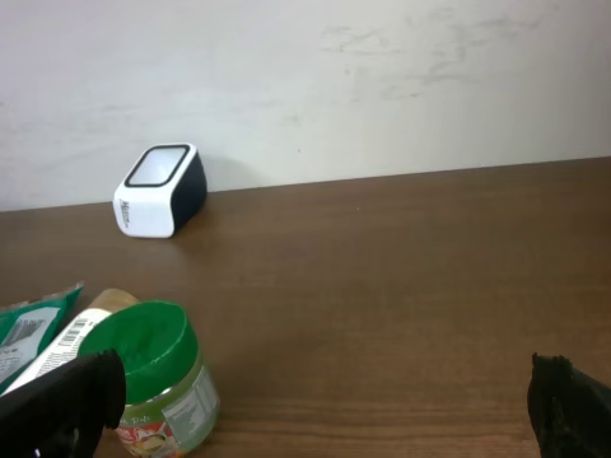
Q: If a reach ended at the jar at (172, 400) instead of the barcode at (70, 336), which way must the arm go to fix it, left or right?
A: left
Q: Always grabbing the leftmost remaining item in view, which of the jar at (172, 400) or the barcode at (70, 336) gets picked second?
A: the jar
